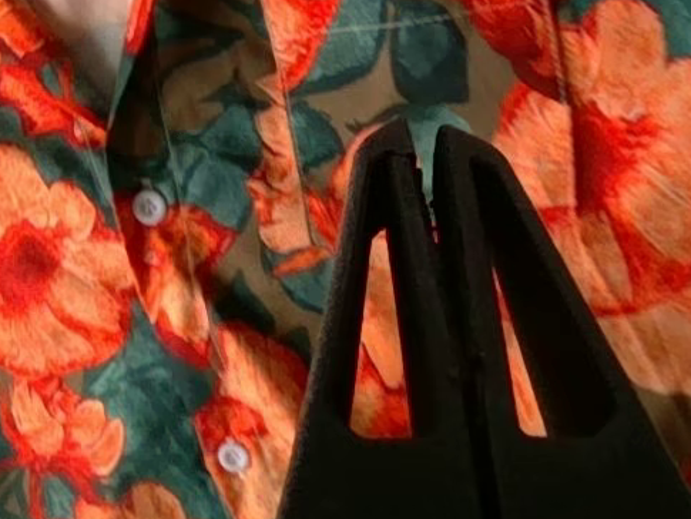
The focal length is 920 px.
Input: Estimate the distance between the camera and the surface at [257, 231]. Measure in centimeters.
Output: ~33.2 centimeters.
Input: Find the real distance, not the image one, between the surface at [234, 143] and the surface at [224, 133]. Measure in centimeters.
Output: ~0.5 centimeters.
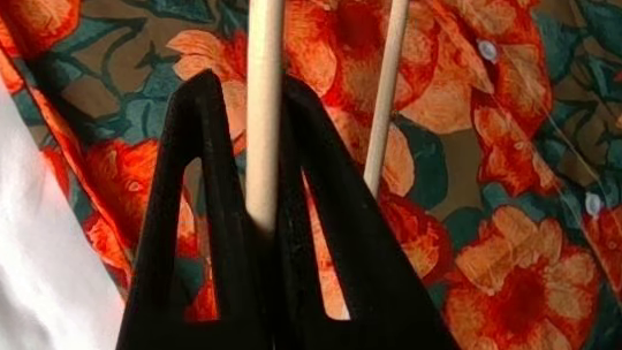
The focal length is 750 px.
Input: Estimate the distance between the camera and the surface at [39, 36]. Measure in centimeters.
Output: ~36.1 centimeters.
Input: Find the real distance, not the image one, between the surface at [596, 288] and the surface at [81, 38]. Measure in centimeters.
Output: ~32.6 centimeters.
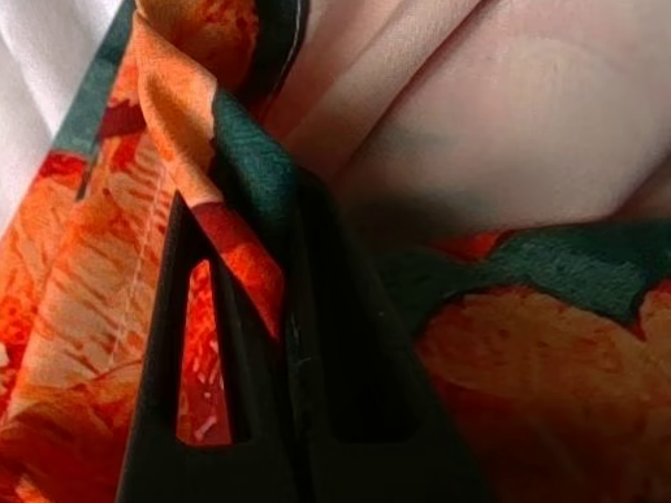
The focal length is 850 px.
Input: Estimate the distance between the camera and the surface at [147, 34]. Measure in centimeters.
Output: ~12.7 centimeters.
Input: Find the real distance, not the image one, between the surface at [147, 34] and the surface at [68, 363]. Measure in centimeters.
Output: ~5.4 centimeters.
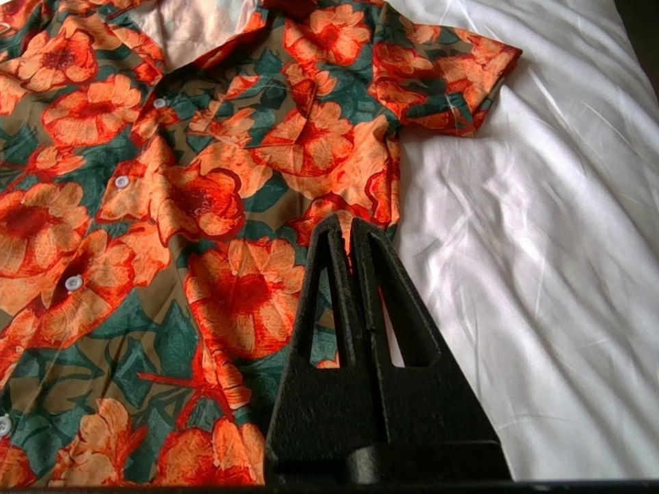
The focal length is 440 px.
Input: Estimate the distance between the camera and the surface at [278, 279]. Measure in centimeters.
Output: ~34.5 centimeters.
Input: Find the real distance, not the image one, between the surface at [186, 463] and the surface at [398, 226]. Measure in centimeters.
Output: ~23.5 centimeters.
